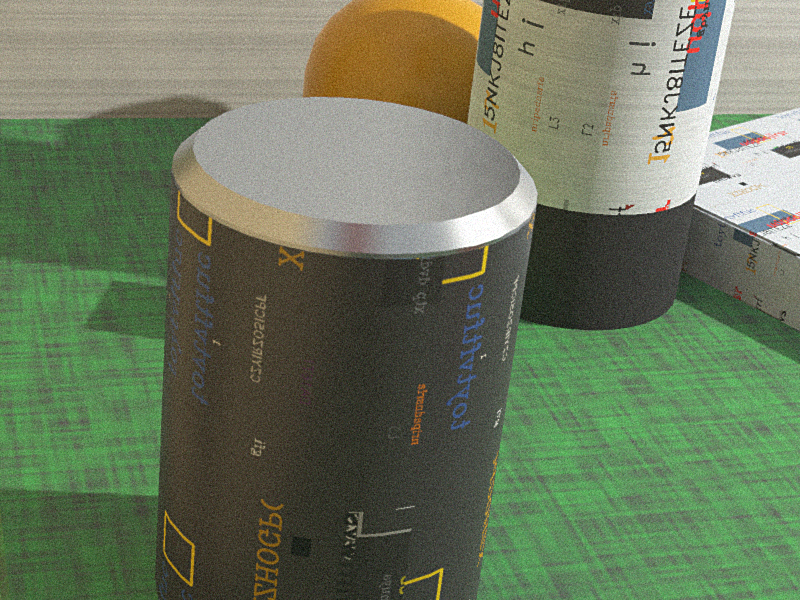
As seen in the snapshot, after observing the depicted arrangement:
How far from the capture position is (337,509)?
320 mm

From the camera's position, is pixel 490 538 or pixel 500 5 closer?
pixel 490 538

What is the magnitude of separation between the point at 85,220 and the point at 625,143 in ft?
0.605

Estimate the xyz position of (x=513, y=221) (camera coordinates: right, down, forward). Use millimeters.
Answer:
(22, -15, 312)

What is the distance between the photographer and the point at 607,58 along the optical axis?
46.7 cm

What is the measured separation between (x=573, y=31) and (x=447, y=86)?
0.084 meters

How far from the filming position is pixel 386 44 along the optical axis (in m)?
0.543

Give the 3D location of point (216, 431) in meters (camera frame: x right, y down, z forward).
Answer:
(-0.036, 0.026, 0.321)

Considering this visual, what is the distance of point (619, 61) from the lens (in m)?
0.467

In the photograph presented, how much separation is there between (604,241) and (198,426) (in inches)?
7.96

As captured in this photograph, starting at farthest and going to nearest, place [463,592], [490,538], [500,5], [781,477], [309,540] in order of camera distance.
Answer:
1. [500,5]
2. [781,477]
3. [490,538]
4. [463,592]
5. [309,540]

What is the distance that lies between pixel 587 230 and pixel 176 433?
19.5 cm

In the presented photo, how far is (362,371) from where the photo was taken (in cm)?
30.6

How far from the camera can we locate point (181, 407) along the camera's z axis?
329 millimetres

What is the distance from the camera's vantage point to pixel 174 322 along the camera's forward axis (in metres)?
0.326

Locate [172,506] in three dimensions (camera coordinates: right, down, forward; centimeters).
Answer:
(-4.8, 4.4, 34.2)

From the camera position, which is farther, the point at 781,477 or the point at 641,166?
the point at 641,166

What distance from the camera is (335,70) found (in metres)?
0.551

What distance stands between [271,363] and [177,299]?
0.027 m

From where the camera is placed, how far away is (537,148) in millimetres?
485

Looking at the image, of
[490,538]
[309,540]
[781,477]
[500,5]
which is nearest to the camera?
[309,540]

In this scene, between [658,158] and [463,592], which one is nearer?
[463,592]

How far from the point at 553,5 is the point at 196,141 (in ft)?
0.571
